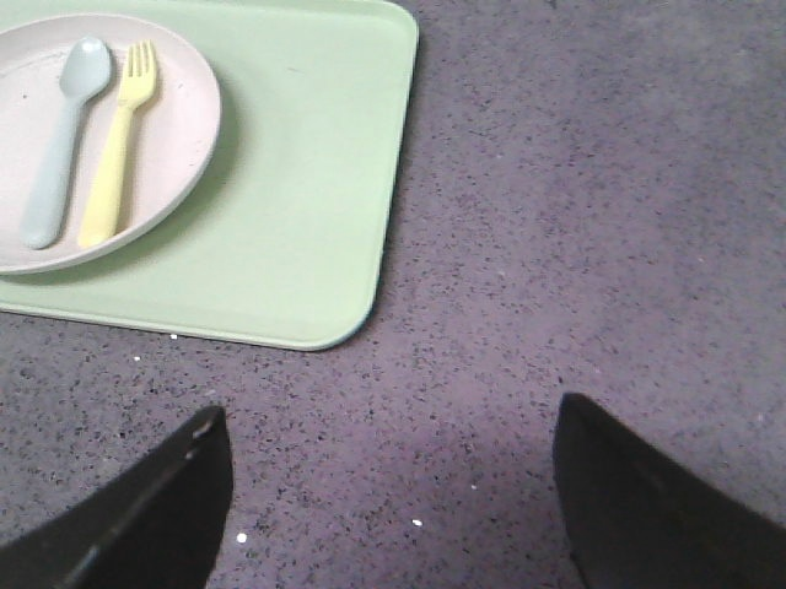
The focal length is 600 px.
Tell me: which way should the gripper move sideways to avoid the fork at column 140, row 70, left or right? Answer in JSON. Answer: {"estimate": "right"}
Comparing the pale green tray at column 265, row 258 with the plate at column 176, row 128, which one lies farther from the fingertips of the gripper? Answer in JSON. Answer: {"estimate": "plate"}
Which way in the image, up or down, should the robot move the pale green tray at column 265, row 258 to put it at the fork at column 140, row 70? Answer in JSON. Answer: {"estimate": "up"}
